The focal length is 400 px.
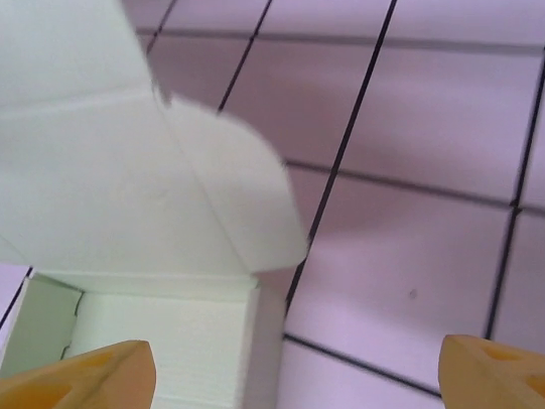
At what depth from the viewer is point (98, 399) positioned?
7.0cm

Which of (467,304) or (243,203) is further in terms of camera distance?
(467,304)

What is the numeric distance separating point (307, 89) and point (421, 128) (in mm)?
84

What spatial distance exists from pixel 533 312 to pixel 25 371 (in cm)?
27.4

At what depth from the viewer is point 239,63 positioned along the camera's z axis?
12.09 inches

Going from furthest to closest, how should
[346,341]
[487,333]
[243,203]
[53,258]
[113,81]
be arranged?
[53,258] → [346,341] → [487,333] → [243,203] → [113,81]

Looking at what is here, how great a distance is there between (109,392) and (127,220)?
0.385ft

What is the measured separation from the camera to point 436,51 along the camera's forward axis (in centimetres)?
25.1

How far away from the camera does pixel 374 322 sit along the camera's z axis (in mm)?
202

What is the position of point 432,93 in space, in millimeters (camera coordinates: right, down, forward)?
(98, -68, 241)

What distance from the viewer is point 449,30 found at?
0.253 metres

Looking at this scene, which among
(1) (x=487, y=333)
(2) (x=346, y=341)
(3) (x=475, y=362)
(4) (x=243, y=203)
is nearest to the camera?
(3) (x=475, y=362)

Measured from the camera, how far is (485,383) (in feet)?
0.232

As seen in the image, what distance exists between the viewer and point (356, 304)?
208mm

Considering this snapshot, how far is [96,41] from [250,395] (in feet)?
0.495

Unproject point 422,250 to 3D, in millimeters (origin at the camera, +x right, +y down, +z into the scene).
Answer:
(79, 24, 207)

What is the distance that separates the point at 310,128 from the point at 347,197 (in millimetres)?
57

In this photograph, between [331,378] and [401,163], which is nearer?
[331,378]

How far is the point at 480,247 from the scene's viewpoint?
0.198 meters

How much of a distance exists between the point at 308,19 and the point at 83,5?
220 millimetres

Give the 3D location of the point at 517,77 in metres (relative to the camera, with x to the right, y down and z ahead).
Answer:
(0.142, -0.074, 0.226)

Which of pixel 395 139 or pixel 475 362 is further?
pixel 395 139

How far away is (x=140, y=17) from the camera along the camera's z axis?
37.4 cm
